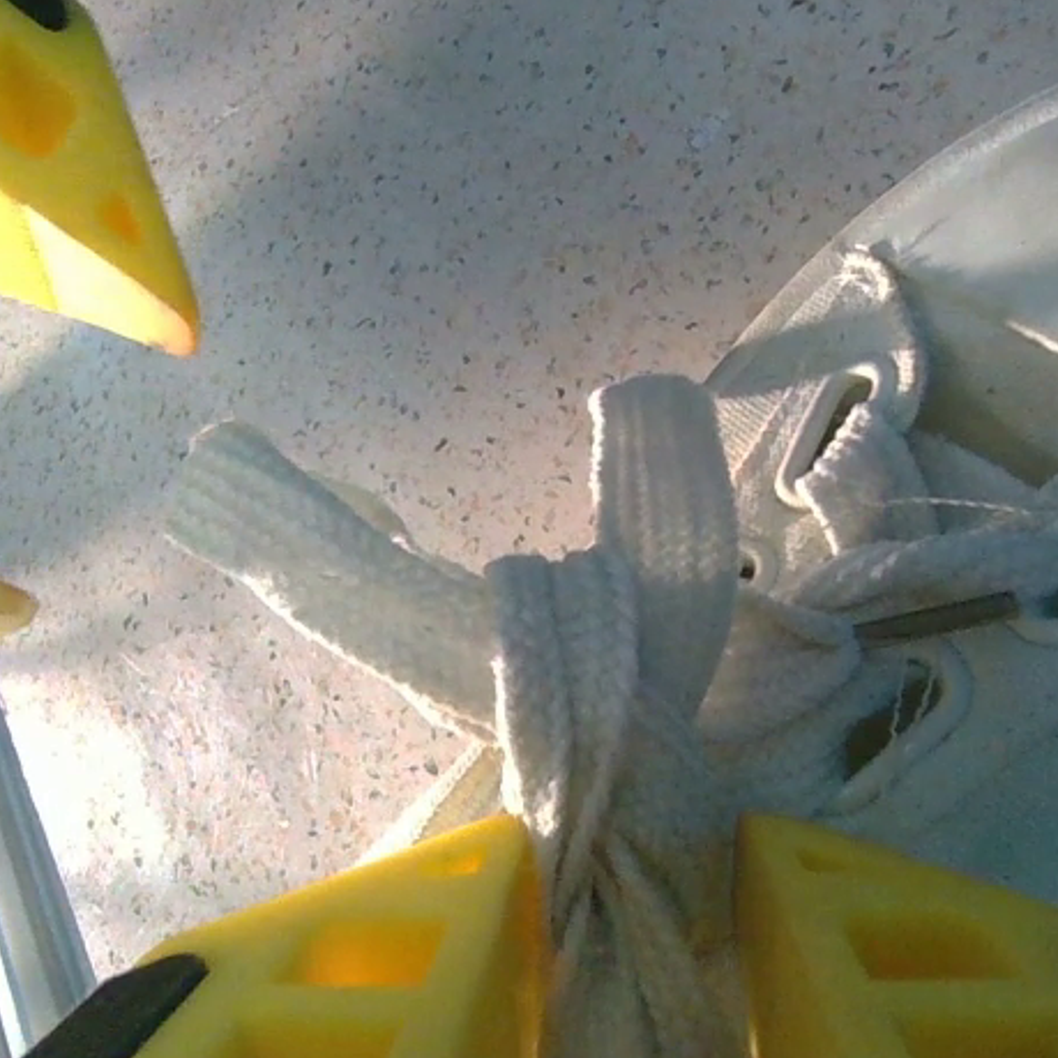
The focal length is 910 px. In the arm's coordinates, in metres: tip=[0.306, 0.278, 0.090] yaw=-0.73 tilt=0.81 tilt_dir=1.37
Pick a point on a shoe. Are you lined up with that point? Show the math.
Shoe: pixel (976, 584)
Spot straight below the gripper: (636, 860)
Offset right in the image: about 0.033 m
Offset up in the image: about 0.029 m
Image right, in the arm's axes = (cos(yaw), sin(yaw)) = (cos(-0.73), sin(-0.73)) = (0.745, -0.667)
Image up, in the arm's axes = (-sin(yaw), cos(yaw)) = (0.667, 0.745)
Move = offset right * image right + offset up * image up = 0.033 * (0.745, -0.667) + 0.029 * (0.667, 0.745) = (0.044, 0.000) m
Target = tip + move = (0.306, 0.278) + (0.044, 0.000) = (0.350, 0.278) m
Distance to move = sqrt(0.044^2 + 0.000^2) = 0.044 m
Lined up (within 0.02 m)? 0.044 >= 0.02, so no
